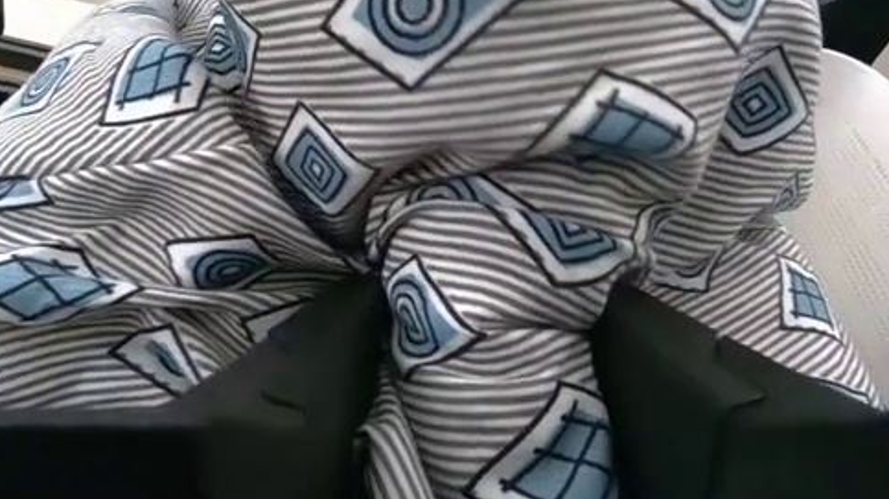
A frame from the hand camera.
**Need the left-right offset of the grey patterned cloth @ (464, 87) wrt the fingertips.**
left by 0.004 m

**In the wrist cam view, is the grey patterned cloth @ (464, 87) up or down from where the gripper points, and by how much?**
up by 0.039 m

**What's the distance to the grey patterned cloth @ (464, 87) from the camera position?**
0.081 m

